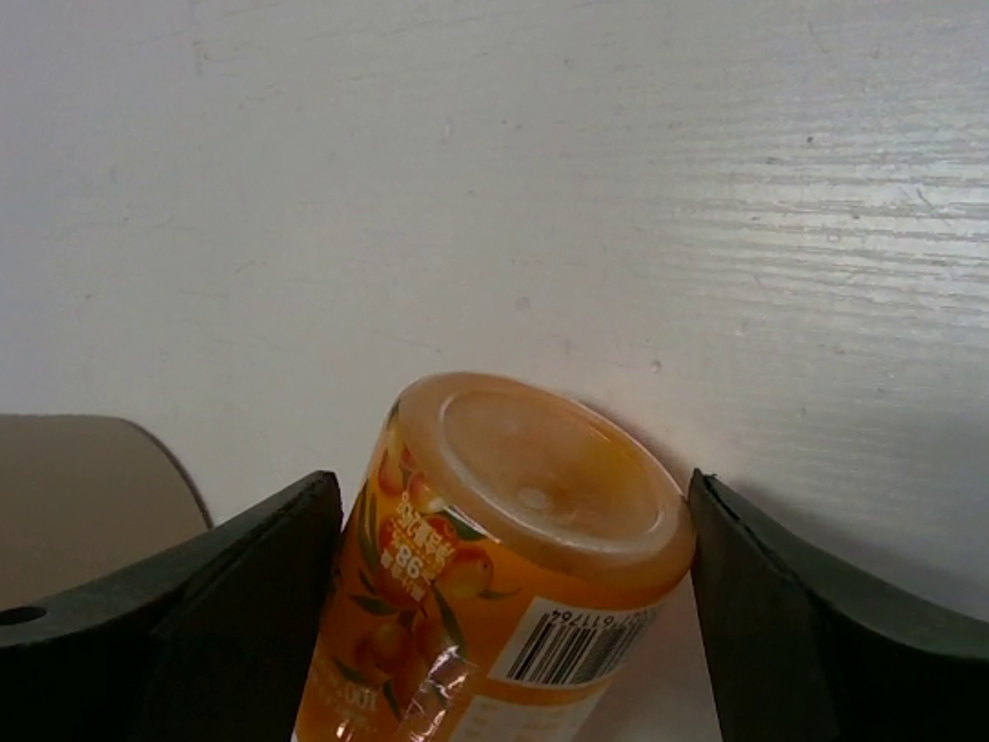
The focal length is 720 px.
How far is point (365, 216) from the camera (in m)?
0.216
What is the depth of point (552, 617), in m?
0.114
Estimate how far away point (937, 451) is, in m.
0.143
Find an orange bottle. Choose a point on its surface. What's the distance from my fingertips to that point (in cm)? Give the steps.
Where the fingertips would meet: at (514, 493), depth ≈ 14.9 cm
Orange bottle: at (518, 540), depth ≈ 11.3 cm
Forward = object depth - fingertip depth = 11.3 - 14.9 = -3.6 cm
Right of the fingertips ≈ 0.2 cm
Down from the fingertips ≈ 0.3 cm
Distance = sqrt(forward^2 + right^2 + down^2) = sqrt((-3.6)^2 + 0.2^2 + 0.3^2) = 3.6 cm
